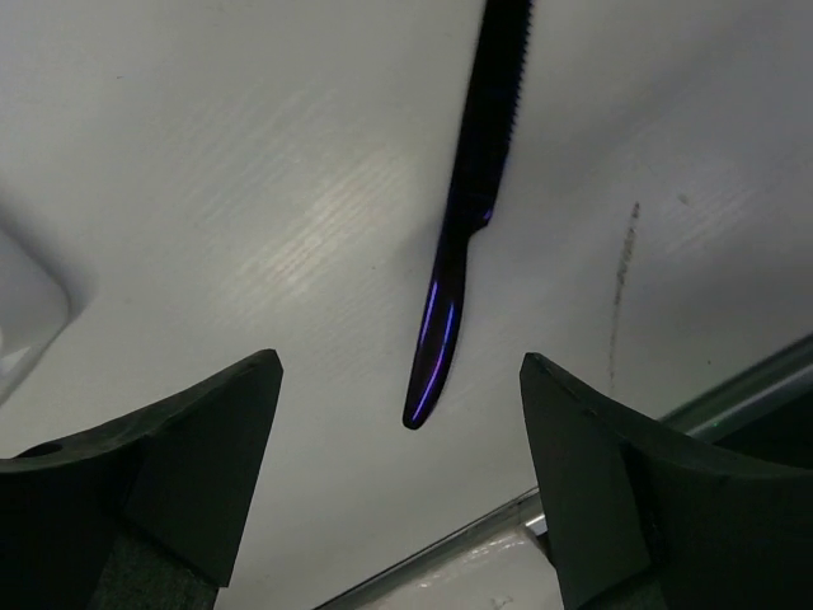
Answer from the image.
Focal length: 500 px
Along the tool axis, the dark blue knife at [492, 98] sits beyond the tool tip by 10 centimeters.
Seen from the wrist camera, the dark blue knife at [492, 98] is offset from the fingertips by 3 centimeters right.
